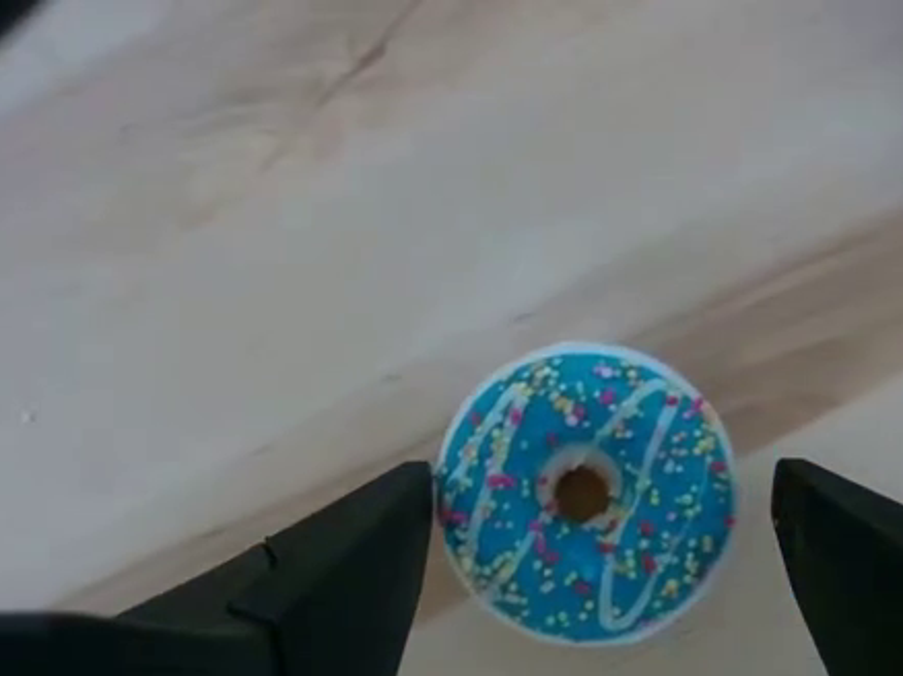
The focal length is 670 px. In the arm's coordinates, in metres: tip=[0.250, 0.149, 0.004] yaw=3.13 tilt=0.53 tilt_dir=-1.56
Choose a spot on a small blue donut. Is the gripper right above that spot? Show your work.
Small blue donut: at (584, 495)
Going straight down, the gripper lands at: (608, 495)
Error right in the picture ≈ -0.005 m
Error up in the picture ≈ 0.000 m
Picture right, in the arm's axes = (cos(yaw), sin(yaw)) = (cos(3.13), sin(3.13)) = (-1.000, 0.012)
Picture up, in the arm's axes = (-sin(yaw), cos(yaw)) = (-0.012, -1.000)
Move = error right * picture right + error up * picture up = -0.005 * (-1.000, 0.012) + 0.000 * (-0.012, -1.000) = (0.005, 0.000) m
Goal = tip + move = (0.250, 0.149) + (0.005, 0.000) = (0.255, 0.149) m
Distance to move = sqrt(0.005^2 + 0.000^2) = 0.005 m
Lined up (within 0.02 m)? 0.005 < 0.02, so yes
